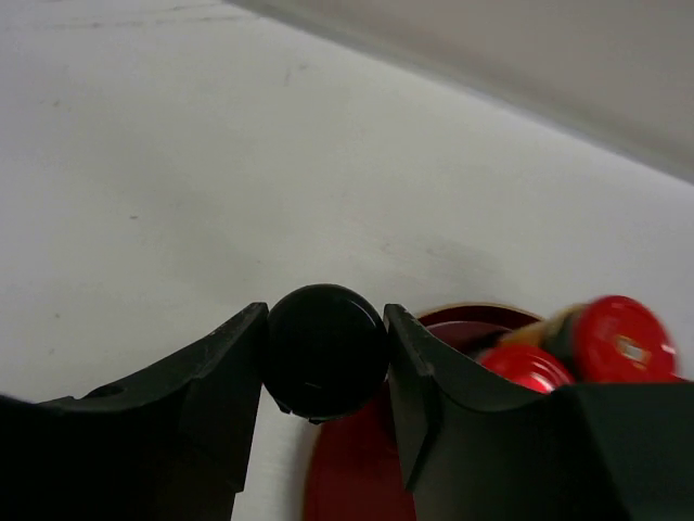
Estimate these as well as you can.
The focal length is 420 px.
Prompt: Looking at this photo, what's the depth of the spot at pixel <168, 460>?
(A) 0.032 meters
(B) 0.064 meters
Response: (B)

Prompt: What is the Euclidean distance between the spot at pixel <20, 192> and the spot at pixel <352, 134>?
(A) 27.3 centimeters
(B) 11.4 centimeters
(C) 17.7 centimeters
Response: (A)

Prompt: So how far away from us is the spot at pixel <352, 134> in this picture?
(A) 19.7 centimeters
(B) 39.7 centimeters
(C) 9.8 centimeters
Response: (B)

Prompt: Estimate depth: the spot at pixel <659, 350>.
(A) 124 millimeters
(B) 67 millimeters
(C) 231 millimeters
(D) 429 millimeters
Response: (C)

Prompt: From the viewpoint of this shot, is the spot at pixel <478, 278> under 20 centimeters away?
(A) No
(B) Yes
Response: (A)

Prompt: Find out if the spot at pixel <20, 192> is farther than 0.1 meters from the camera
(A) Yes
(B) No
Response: (A)

